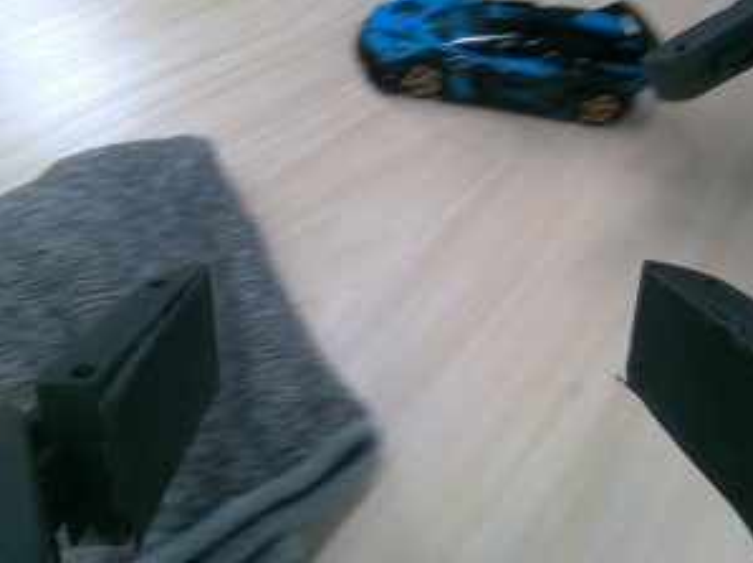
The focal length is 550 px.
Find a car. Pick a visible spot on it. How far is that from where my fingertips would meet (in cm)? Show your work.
Where the fingertips would meet: at (418, 296), depth ≈ 11.4 cm
Car: at (456, 46), depth ≈ 26.4 cm
Forward = object depth - fingertip depth = 26.4 - 11.4 = 15.0 cm
Right of the fingertips ≈ 3.1 cm
Down from the fingertips ≈ -11.1 cm
Straight-line distance = √(forward² + right² + down²) = √(15.0² + 3.1² + (-11.1)²) = 18.9 cm
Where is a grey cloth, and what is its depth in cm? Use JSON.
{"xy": [132, 213], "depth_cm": 17.7}
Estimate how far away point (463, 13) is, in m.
0.274
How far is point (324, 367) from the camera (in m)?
0.170
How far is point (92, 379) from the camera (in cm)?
6.5
